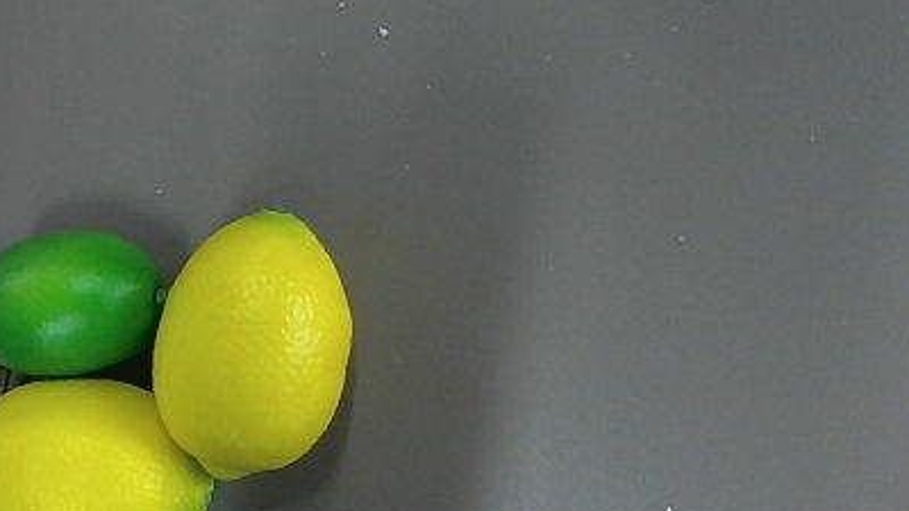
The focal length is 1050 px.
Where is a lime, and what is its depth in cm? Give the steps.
Pixel: (64, 303)
Edges: (67, 232), (67, 375)
Size in the image = 375 - 232 = 143 px
Actual size ≈ 5.1 cm
Distance from the camera = focal length · actual size / size in the image = 1050 · 5.1 / 143 = 37.4 cm
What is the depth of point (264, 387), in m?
0.342
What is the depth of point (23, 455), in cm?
35.7
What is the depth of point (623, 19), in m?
0.383
